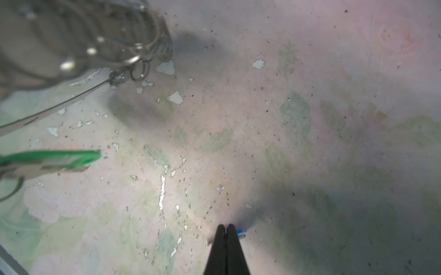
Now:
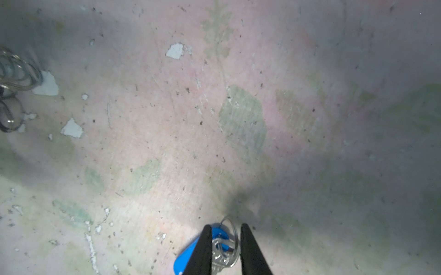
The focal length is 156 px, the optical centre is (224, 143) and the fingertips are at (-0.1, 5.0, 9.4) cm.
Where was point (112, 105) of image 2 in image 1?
[208, 88]
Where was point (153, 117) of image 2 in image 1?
[234, 101]
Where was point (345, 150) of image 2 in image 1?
[365, 148]
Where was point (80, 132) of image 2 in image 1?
[180, 101]
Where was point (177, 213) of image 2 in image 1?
[237, 172]
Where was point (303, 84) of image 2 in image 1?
[339, 100]
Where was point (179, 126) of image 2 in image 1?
[251, 110]
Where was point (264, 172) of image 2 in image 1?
[306, 153]
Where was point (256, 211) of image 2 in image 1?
[297, 181]
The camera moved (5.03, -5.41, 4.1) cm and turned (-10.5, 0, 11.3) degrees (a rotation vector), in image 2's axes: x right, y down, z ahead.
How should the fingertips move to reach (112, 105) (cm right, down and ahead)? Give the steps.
Same point in image 1: (208, 88)
Lens distortion: small
With the camera's turn undone = (208, 88) rotated by (10.5, 0, -11.3) degrees = (192, 58)
Shift in x = 192 - 112 = 80 px
Pixels from centre = 192 - 224 = -32 px
Depth = (focal length * move right - pixels from centre * move ahead) / shift = (156 * 5.03 - (-32) * 4.1) / 80 = (784.68 - (-131.2)) / 80 = 915.88 / 80 = 11.4 cm
Right of the camera ≈ -8.2 cm
Down from the camera ≈ -2.6 cm
Offset = (right, down, depth) - fingertips = (-8.2, -2.6, 11.4) - (-0.1, 5.0, 9.4) = (-8.1, -7.6, 2.0) cm
Would the fingertips close on that exact spot? no
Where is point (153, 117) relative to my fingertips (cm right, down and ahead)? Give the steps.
Same point in image 1: (234, 101)
Lens distortion: small
With the camera's turn undone = (234, 101) rotated by (10.5, 0, -11.3) degrees = (223, 67)
Shift in x = 223 - 153 = 70 px
Pixels from centre = 223 - 224 = -1 px
Depth = (focal length * move right - pixels from centre * move ahead) / shift = (156 * 5.03 - (-1) * 4.1) / 70 = (784.68 - (-4.1)) / 70 = 788.78 / 70 = 11.3 cm
Right of the camera = (x - centre x) * depth / focal length = (153 - 224) * 11.3 / 156 = -5.1 cm
Down from the camera = (y - centre y) * depth / focal length = (117 - 143) * 11.3 / 156 = -1.9 cm
Offset = (right, down, depth) - fingertips = (-5.1, -1.9, 11.3) - (-0.1, 5.0, 9.4) = (-5.0, -6.9, 1.9) cm
Would the fingertips close on that exact spot? no
